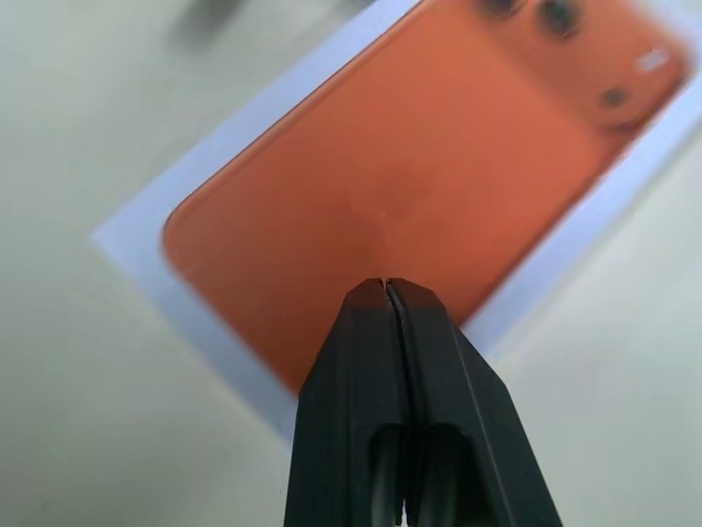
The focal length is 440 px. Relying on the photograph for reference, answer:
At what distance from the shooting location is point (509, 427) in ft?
0.199

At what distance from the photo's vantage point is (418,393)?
2.47 inches

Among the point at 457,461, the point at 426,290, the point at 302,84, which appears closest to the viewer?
the point at 457,461

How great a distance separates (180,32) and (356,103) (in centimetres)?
7.5

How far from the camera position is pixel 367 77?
116 millimetres

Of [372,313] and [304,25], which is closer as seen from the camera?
[372,313]

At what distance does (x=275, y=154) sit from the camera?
0.106 metres

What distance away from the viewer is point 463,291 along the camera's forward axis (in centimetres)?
10.2

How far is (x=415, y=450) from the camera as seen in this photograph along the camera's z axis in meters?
0.062

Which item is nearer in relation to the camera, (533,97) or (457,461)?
(457,461)

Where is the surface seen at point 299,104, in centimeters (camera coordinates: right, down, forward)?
(-1.3, -4.1, 11.2)

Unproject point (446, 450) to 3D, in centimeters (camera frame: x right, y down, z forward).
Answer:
(1.3, 2.5, 5.9)

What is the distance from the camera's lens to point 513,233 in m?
0.109

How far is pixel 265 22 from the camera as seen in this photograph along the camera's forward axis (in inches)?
5.82

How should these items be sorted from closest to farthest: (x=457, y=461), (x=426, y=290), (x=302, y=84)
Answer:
(x=457, y=461) → (x=426, y=290) → (x=302, y=84)

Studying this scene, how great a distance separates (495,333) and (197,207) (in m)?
0.076

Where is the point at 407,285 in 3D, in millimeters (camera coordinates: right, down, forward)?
(11, 4, 86)

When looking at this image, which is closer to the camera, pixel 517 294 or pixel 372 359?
pixel 372 359

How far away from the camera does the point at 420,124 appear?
0.115m

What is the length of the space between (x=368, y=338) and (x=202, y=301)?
43mm
